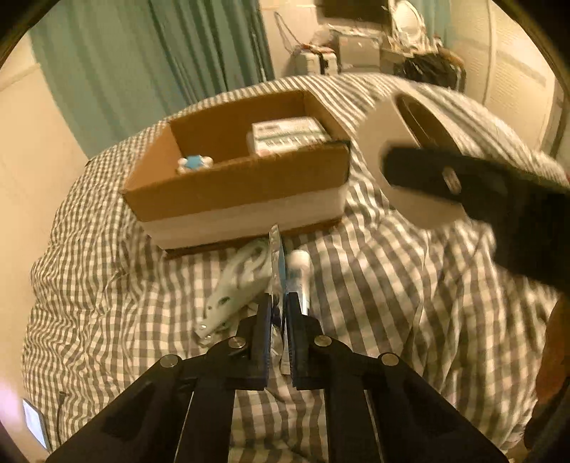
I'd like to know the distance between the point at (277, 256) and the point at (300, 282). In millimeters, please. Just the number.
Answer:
79
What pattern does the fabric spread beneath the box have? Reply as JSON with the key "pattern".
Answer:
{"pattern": "checked"}
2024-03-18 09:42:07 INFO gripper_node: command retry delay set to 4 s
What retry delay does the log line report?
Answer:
4 s
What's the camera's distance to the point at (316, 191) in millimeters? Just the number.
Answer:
195
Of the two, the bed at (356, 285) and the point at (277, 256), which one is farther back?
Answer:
bed
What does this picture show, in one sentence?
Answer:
A black gripper reaches over a checked cloth where an open box and a few small items lie, with a curtain in the background.
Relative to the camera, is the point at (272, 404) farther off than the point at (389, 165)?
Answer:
yes
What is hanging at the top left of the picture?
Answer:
A green curtain
